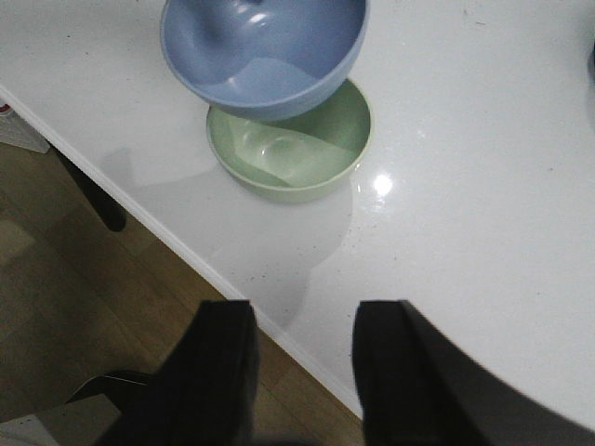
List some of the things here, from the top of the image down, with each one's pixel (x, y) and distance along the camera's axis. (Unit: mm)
- blue bowl: [255, 59]; 363 mm
- green bowl: [305, 157]; 410 mm

